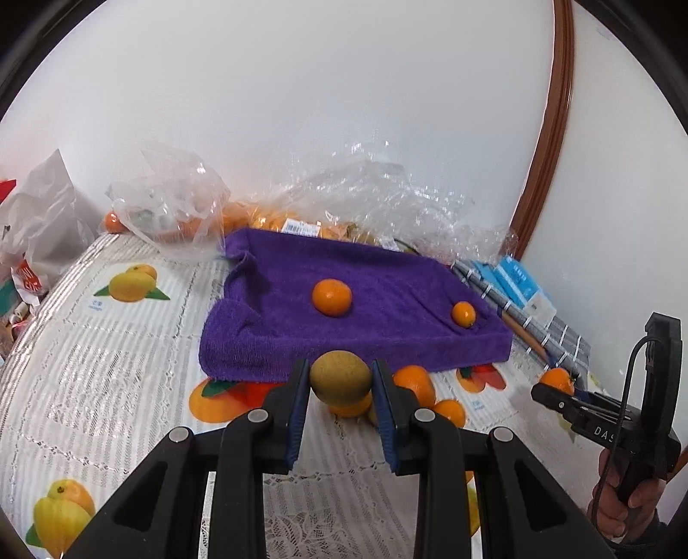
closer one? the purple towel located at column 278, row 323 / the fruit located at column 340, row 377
fruit
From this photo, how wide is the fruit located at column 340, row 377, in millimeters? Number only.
27
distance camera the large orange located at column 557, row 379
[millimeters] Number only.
178
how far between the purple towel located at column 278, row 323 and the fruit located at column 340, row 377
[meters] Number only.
0.144
